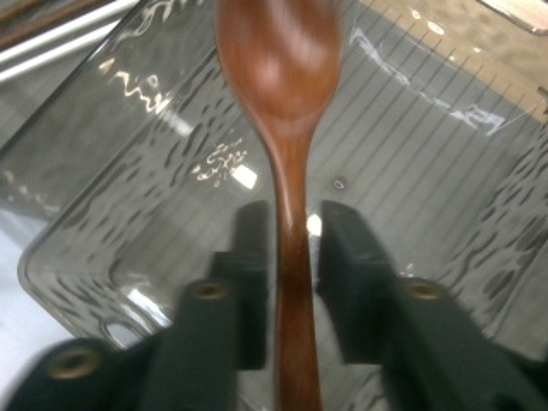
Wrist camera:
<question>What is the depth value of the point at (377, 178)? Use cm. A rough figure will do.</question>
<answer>22</answer>
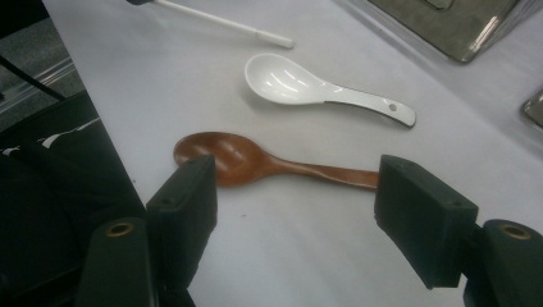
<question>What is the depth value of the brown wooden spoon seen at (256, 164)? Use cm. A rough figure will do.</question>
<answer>19</answer>
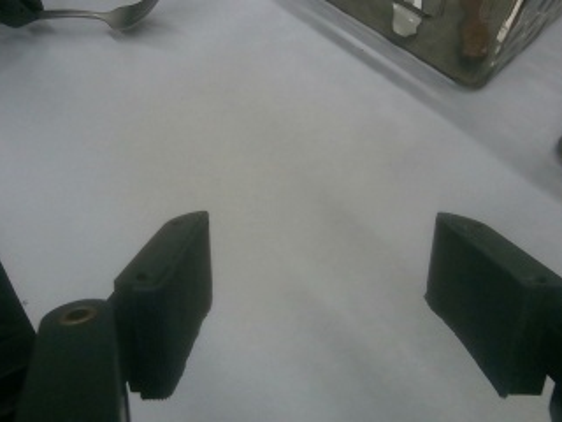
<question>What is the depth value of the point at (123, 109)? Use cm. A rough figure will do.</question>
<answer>25</answer>
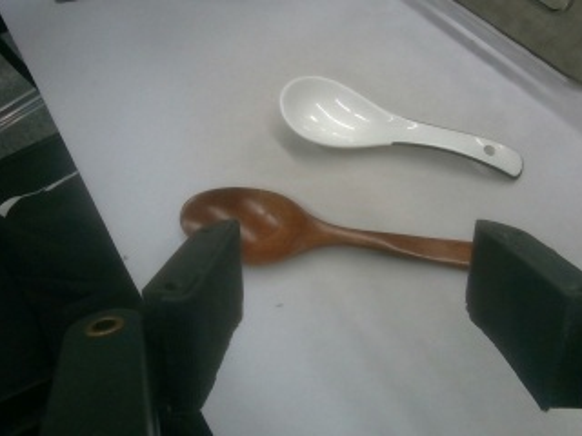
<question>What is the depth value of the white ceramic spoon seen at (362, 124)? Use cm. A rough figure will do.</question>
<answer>22</answer>
